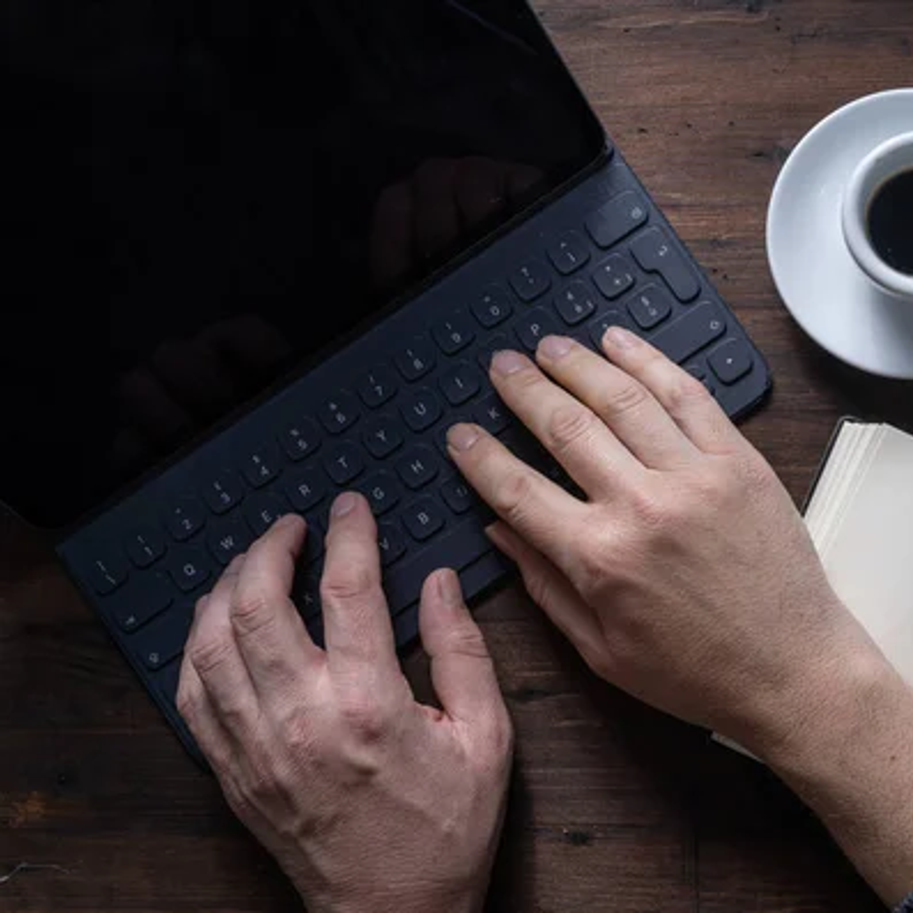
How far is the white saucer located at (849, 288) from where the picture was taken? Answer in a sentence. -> Looking through the camera, the white saucer located at (849, 288) is about 713 mm away.
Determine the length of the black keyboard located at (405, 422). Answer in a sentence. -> Taking its longest dimension, the black keyboard located at (405, 422) measures about 266 mm.
